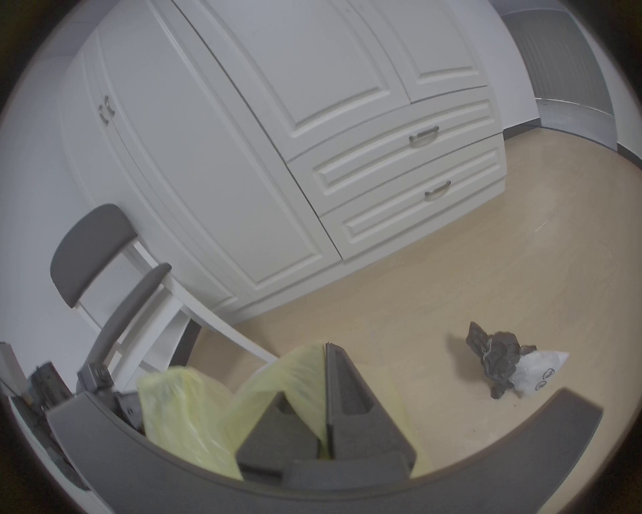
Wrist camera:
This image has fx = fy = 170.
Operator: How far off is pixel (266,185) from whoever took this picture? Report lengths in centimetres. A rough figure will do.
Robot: roughly 45 cm
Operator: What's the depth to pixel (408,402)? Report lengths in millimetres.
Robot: roughly 268 mm
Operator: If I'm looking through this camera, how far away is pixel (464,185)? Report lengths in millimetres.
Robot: roughly 482 mm
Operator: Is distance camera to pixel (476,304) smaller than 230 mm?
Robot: no
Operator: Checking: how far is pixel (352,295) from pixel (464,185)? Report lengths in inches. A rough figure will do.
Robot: roughly 22 in
